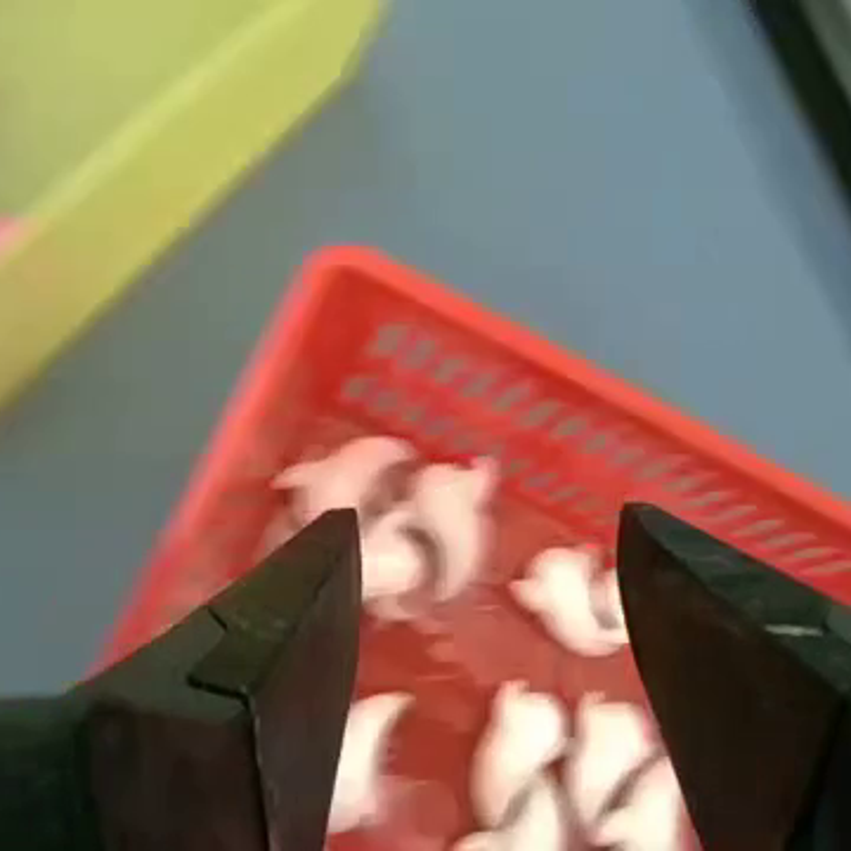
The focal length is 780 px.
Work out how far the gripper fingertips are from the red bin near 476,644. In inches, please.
3.2 in from the fingertips.
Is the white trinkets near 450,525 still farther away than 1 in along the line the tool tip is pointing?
yes
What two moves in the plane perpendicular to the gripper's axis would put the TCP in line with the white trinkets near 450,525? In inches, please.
You'd move 0.1 in to the left and 1.1 in down.
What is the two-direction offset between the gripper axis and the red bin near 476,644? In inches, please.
The alignment correction needed for the red bin near 476,644 in the end effector's frame is 0.2 in to the right and 2.2 in down.
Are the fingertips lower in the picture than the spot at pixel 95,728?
No.
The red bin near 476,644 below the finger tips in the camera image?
Yes.
